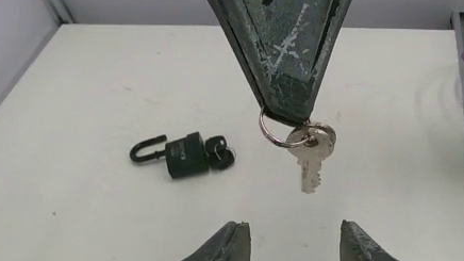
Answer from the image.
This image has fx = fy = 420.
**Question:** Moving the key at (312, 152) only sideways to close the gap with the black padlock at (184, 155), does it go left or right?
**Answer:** left

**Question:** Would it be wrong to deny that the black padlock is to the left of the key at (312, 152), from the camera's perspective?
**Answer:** yes

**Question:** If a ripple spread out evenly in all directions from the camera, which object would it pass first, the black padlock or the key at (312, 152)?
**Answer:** the key

